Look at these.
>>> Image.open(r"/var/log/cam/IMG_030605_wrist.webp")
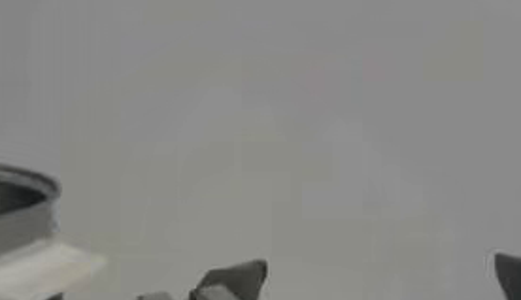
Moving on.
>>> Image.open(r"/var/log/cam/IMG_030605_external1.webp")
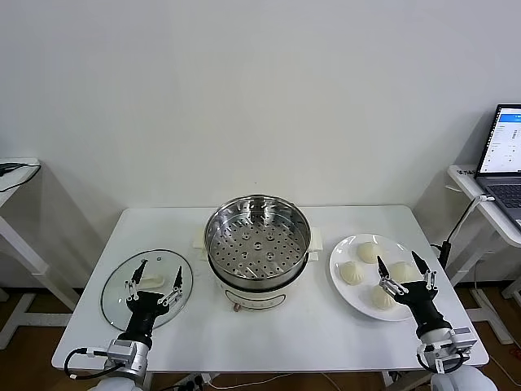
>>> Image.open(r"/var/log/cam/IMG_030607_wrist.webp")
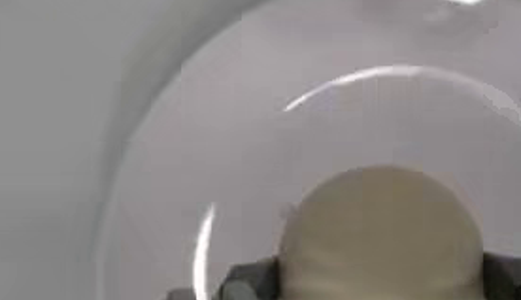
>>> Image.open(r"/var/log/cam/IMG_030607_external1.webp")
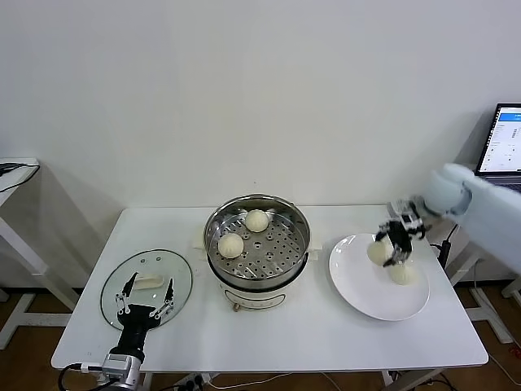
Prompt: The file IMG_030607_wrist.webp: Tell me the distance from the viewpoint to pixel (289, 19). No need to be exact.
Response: around 13 inches

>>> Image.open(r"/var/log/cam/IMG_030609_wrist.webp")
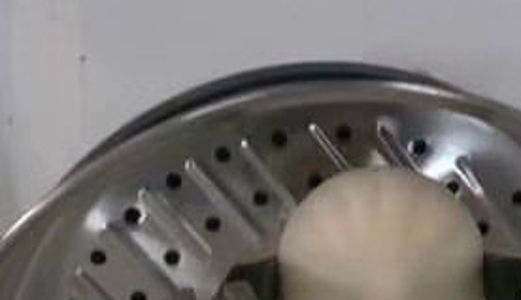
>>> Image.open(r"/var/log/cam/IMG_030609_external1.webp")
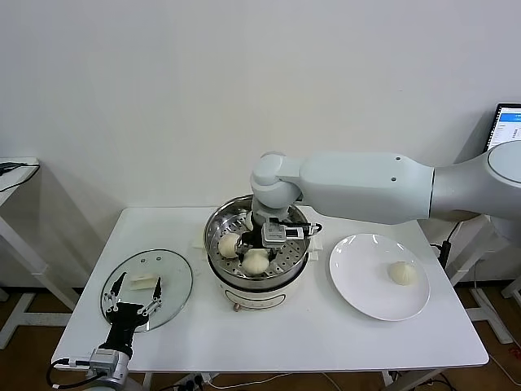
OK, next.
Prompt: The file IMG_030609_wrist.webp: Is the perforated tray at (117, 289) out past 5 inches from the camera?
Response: yes

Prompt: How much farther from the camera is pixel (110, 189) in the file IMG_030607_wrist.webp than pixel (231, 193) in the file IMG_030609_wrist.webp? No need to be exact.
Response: 3 inches

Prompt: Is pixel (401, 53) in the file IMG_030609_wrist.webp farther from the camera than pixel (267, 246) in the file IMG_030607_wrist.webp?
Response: yes

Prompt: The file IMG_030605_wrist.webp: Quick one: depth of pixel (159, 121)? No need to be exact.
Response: around 27 inches

